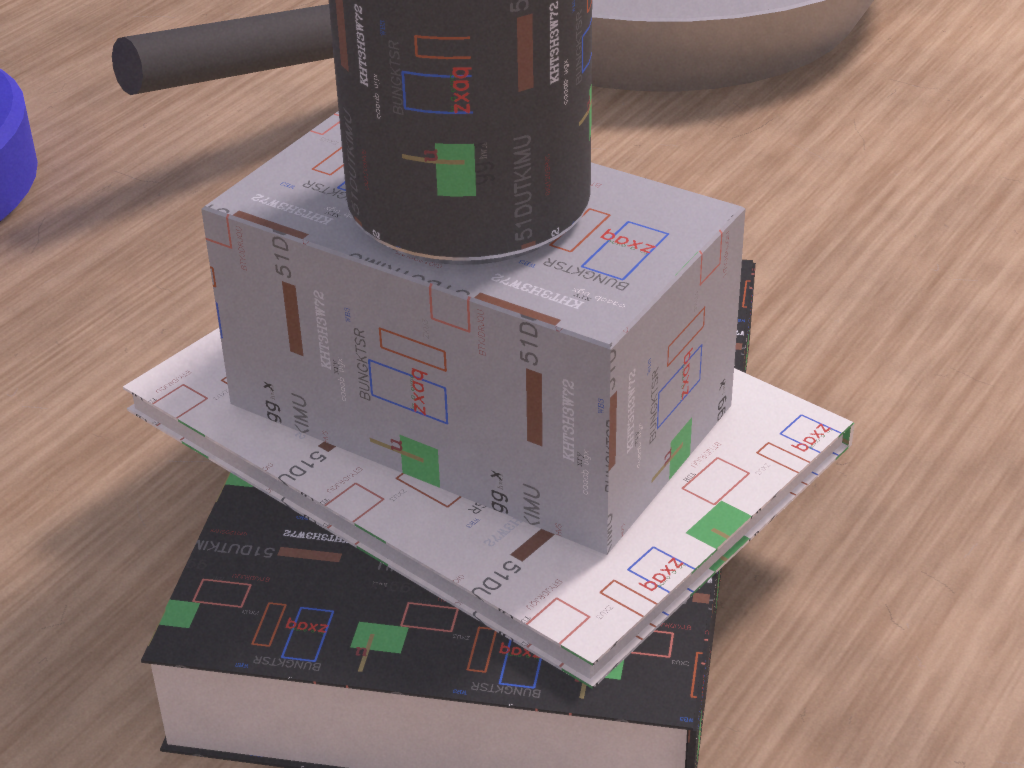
* **real distance the box at (486, 351) to the spot at (687, 744) (inches):** 4.5
* **depth to the spot at (472, 309) (inches):** 17.5
* **depth to the box at (486, 351) (inches):** 17.7
* **camera depth of the spot at (937, 537) (inches):** 21.2
* **the spot at (474, 127) depth value (inches):** 16.8
* **estimated depth of the spot at (342, 650) (inches):** 18.0
* **range to the spot at (687, 744) (inches):** 17.7
* **real distance the spot at (474, 127) to the spot at (700, 343) (inches):** 3.7
